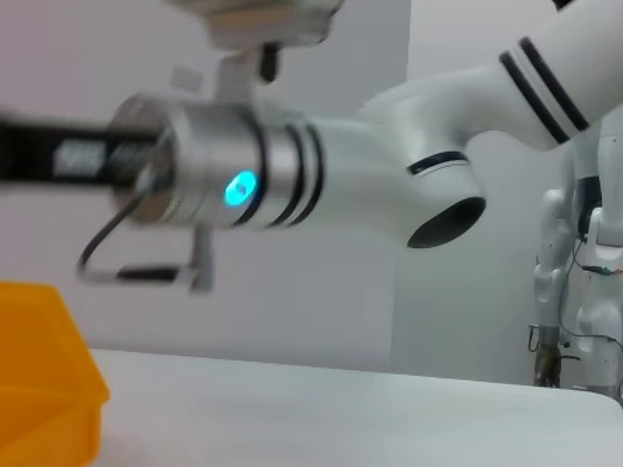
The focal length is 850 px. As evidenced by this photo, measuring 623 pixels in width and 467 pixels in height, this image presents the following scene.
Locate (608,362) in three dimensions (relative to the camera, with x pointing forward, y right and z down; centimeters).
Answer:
(174.6, 60.5, 26.4)

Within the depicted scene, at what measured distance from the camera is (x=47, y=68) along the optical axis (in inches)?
31.51

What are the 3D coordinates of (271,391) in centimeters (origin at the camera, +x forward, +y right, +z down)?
(69.5, -3.3, 13.0)

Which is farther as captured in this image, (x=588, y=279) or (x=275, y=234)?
(x=588, y=279)

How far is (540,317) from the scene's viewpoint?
2.26 m

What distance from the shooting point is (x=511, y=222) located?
94.26 inches

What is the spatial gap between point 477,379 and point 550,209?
0.55 m

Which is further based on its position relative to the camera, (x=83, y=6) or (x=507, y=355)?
(x=507, y=355)

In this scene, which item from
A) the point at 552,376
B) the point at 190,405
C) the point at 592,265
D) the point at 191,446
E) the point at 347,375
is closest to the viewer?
the point at 191,446

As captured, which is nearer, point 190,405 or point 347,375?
point 190,405

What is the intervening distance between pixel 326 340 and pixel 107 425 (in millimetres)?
246

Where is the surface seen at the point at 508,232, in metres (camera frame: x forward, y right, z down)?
(2.396, 0.551, -0.004)

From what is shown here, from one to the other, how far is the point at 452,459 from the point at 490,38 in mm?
1963

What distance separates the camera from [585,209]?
1.91 meters

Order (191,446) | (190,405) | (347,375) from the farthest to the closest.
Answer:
(347,375), (190,405), (191,446)

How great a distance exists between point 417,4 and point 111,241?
1770 millimetres

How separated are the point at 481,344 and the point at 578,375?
0.906ft

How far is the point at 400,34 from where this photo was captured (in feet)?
2.49

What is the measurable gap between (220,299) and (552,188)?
5.771 feet

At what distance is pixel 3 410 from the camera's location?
1.562 ft

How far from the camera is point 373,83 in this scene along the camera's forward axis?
2.508 feet

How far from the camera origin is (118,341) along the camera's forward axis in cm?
80.8

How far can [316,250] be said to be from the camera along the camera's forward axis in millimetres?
781
